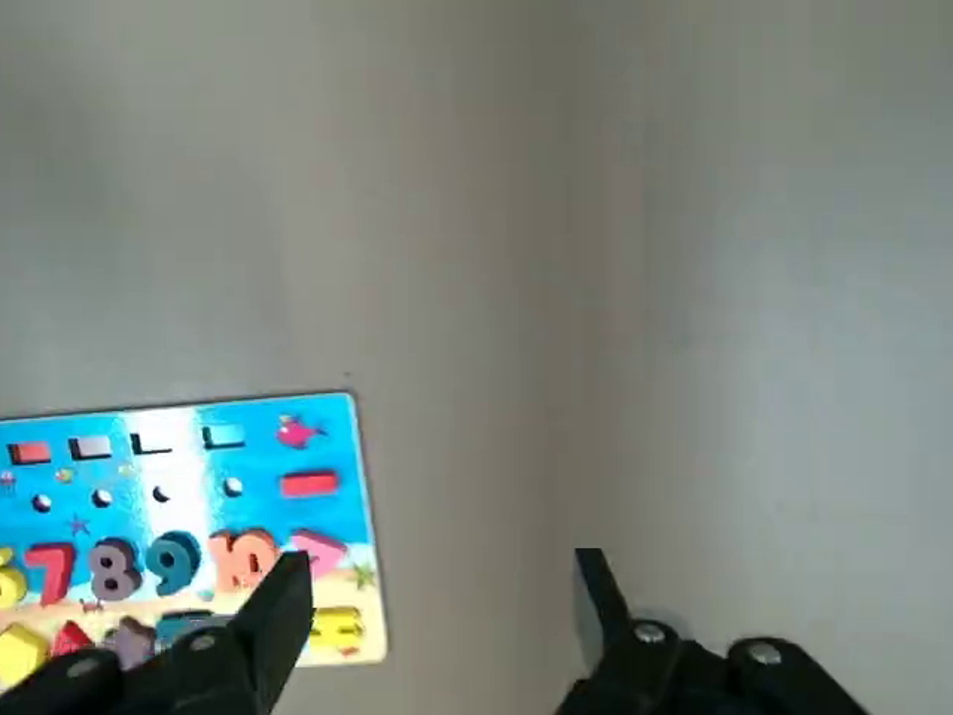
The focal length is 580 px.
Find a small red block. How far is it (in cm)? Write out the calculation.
Location: (300, 484)
Endpoints: (280, 486), (338, 482)
Apparent span = sqrt((338 - 280)^2 + (486 - 482)^2) = 58 px
True span ≈ 3.5 cm
Depth = focal length * true span / apparent span = 580 * 3.5 / 58 = 35.0 cm
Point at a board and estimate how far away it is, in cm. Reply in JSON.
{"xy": [146, 520], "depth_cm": 35.7}
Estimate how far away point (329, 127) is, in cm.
31.5
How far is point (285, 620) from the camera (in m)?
0.123
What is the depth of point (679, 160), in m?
0.315
